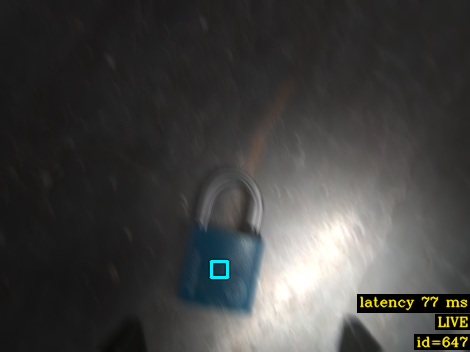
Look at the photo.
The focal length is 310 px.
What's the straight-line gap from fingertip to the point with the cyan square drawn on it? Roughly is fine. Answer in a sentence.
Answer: It's 54 mm.
